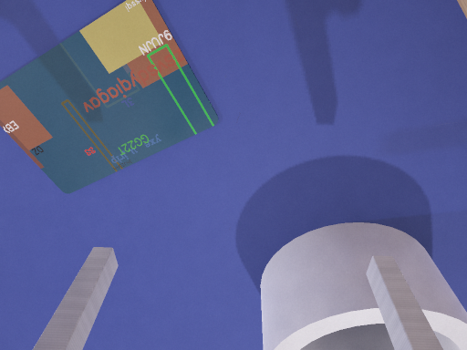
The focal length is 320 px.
Q: Compute the depth of the card at pixel 105,97 in camera coordinates. Use a full sentence.
A: The z-distance from the camera to the card at pixel 105,97 is 128 millimeters.
Q: Find the depth of the spot at pixel 195,261. Use a full sentence.
A: As far as I can tell, the spot at pixel 195,261 is 177 millimeters from the camera.
Q: Looking at this photo, what's the depth of the spot at pixel 280,92? Use a full sentence.
A: From where the picture was taken, the spot at pixel 280,92 is about 125 millimeters away.
Q: From the camera, how far is the spot at pixel 426,184? Use a full sentence.
A: The range from the camera to the spot at pixel 426,184 is 144 millimeters.
Q: quick q: the spot at pixel 207,89 under 170 millimeters from the cam?
A: Yes
Q: Report the point-to-point distance between the card at pixel 105,97 and the spot at pixel 328,329. Use a full sentence.
A: From the card at pixel 105,97 to the spot at pixel 328,329 it is 128 millimeters.
Q: Looking at this photo, what's the depth of the spot at pixel 141,70? Use a full sentence.
A: As far as I can tell, the spot at pixel 141,70 is 122 millimeters from the camera.
